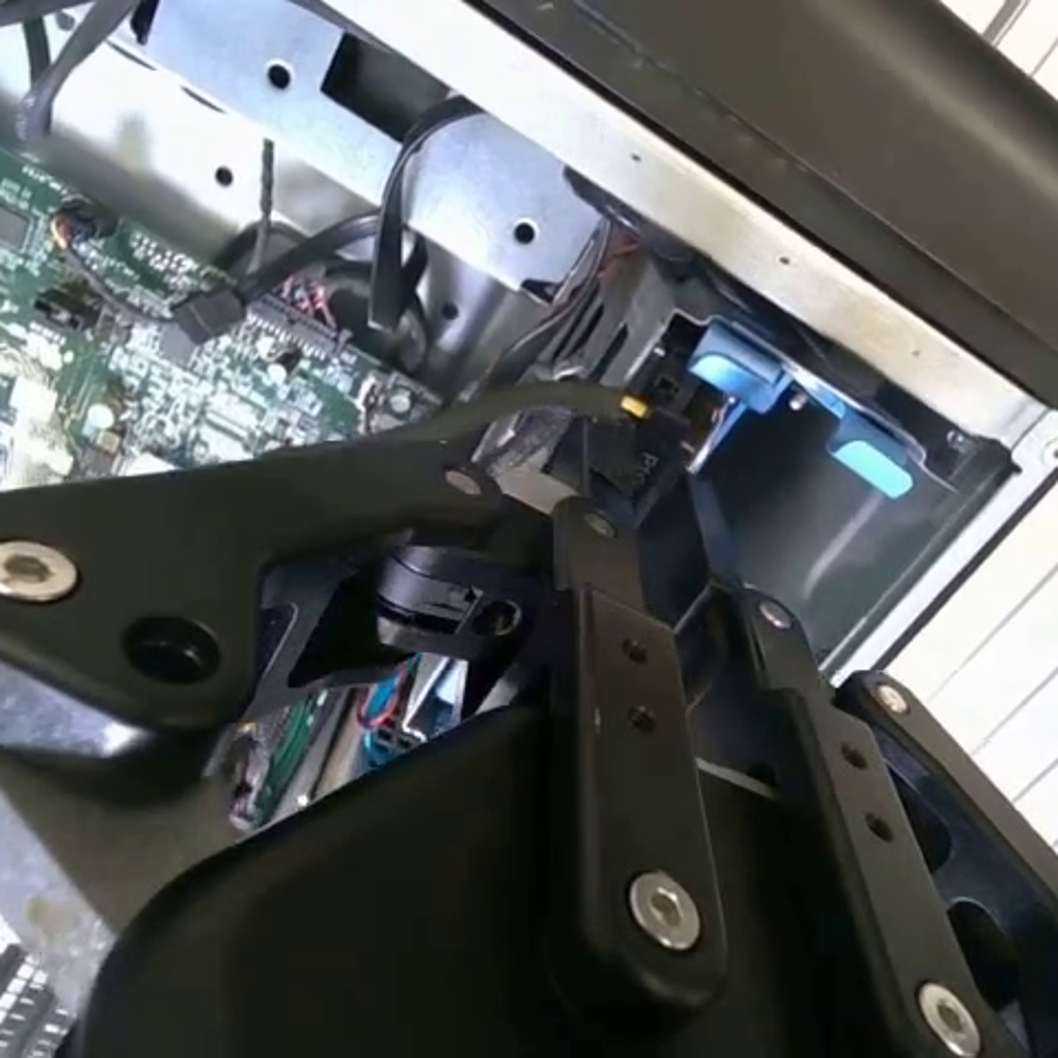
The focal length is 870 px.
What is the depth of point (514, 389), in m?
0.147
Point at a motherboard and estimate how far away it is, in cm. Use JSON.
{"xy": [36, 384], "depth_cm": 29.4}
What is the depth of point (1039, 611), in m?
0.370
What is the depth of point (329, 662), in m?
0.097
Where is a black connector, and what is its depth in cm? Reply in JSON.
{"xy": [206, 314], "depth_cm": 26.3}
